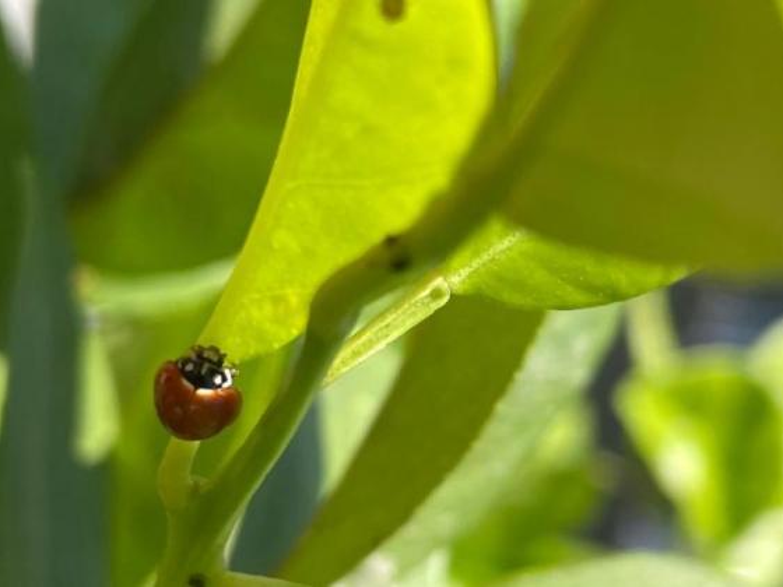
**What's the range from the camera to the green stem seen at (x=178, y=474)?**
About 107 mm from the camera.

